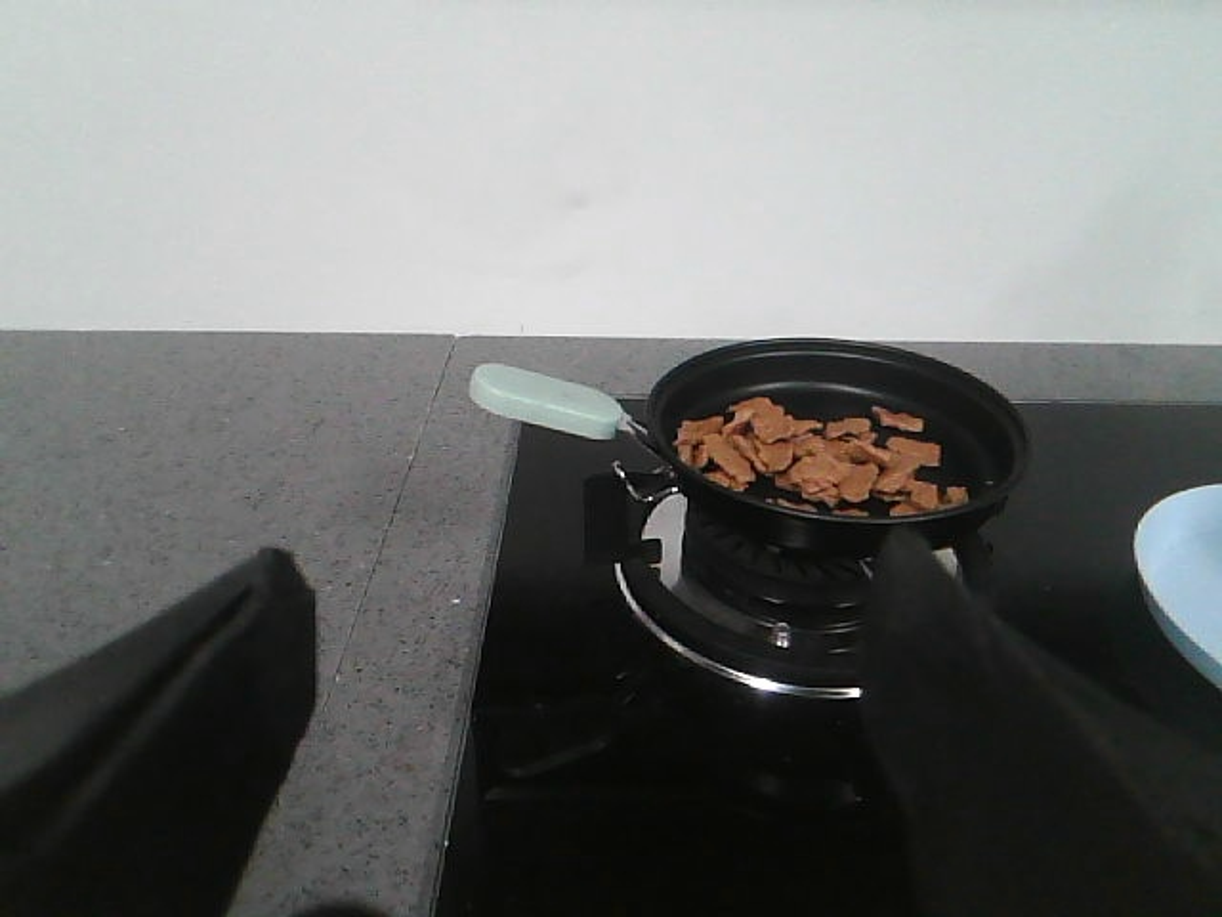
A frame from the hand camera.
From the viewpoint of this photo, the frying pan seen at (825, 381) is 488 mm away.
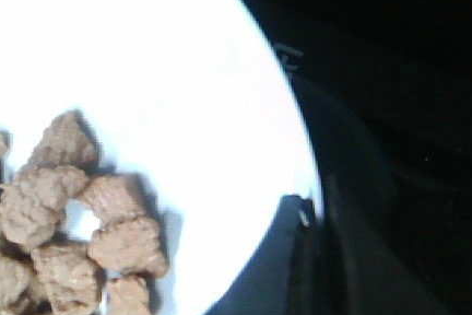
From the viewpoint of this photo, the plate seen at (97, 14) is 139 mm away.
